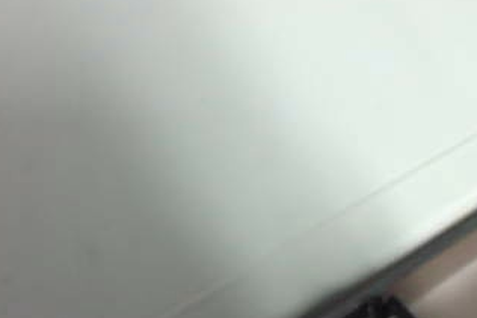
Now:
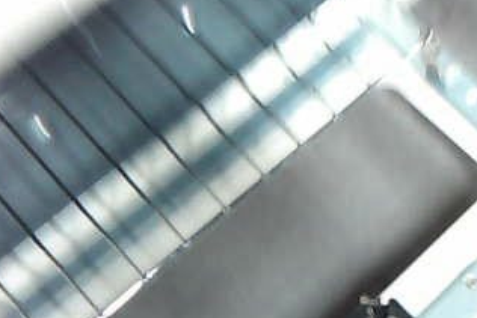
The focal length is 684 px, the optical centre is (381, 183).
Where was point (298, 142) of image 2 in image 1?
out of view
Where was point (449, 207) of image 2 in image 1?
out of view
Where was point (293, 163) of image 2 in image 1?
out of view
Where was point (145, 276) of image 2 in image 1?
out of view
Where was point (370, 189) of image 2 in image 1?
out of view
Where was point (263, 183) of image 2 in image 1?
out of view
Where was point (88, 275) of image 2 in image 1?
out of view
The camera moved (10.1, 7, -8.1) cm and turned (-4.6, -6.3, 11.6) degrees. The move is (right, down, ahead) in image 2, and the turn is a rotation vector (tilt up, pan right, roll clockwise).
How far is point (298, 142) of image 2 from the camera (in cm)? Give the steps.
Match in image 1: out of view, so can't triangulate
Depth by eye: about 41.7 cm
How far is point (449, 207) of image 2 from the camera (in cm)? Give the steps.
Match in image 1: out of view, so can't triangulate
Depth by eye: about 41.0 cm
